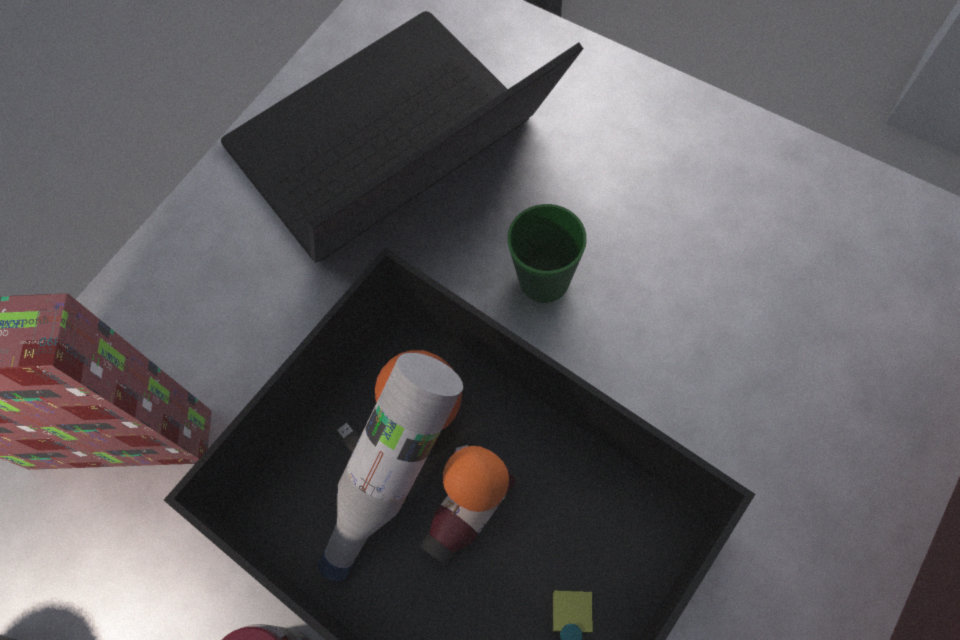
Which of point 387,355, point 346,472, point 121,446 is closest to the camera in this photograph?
point 346,472

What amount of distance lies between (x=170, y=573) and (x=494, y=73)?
0.674 m

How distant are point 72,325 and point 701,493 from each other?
1.780 feet

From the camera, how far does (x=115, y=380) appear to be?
0.643m

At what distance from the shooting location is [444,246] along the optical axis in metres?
0.911

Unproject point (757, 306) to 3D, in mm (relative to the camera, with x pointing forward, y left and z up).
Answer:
(863, -297, 14)

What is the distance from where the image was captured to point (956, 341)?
83.7 cm

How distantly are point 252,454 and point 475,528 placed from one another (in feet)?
0.737

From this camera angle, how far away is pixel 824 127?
197.4 cm

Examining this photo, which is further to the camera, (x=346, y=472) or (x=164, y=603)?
(x=164, y=603)

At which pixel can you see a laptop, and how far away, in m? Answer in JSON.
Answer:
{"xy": [380, 130], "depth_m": 0.963}

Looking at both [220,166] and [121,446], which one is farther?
[220,166]

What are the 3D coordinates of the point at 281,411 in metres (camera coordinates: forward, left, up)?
(0.775, 0.190, -0.088)

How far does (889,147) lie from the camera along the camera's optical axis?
1.943 m

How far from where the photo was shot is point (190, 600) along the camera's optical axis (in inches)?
30.44

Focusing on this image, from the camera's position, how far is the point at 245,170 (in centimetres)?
95.0

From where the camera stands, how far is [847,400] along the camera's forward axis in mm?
819

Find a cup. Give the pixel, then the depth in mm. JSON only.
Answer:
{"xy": [546, 250], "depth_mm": 880}

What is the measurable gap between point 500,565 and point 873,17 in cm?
195.3
